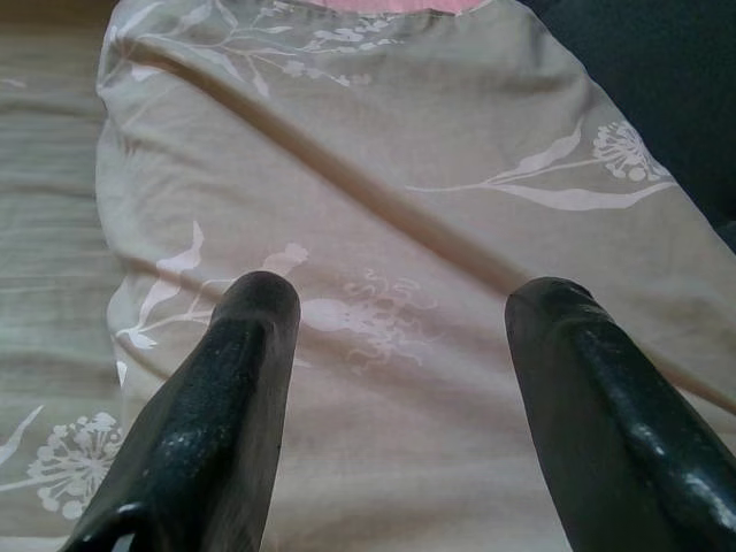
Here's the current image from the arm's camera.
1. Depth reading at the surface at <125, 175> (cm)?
30.2 cm
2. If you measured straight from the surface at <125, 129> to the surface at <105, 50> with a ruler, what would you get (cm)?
8.8 cm
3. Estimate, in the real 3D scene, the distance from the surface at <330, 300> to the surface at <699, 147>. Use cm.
29.0 cm
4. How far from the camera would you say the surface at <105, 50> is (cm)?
34.6 cm
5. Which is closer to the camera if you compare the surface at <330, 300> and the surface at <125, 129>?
the surface at <330, 300>
